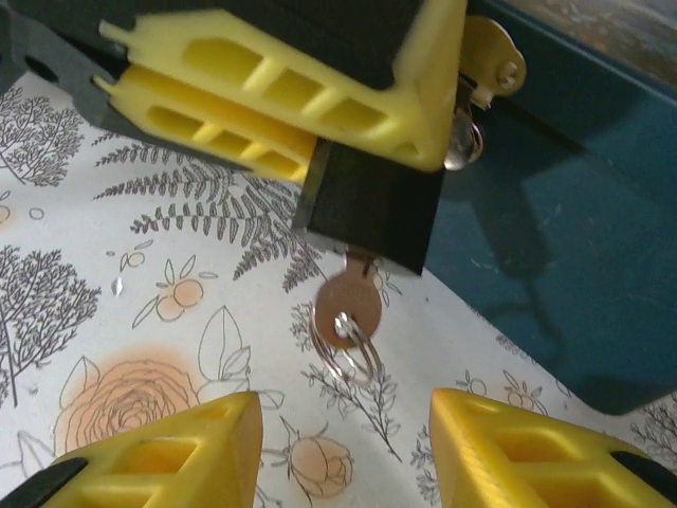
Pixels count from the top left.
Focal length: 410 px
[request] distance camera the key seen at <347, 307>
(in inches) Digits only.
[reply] 3.3
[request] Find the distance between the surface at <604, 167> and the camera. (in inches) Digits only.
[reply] 3.5
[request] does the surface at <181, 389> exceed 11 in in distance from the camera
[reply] No
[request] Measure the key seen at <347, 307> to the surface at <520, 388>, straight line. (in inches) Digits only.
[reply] 3.5
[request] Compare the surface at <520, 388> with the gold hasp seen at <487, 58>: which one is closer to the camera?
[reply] gold hasp seen at <487, 58>
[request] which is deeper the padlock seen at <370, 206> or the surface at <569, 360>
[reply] surface at <569, 360>
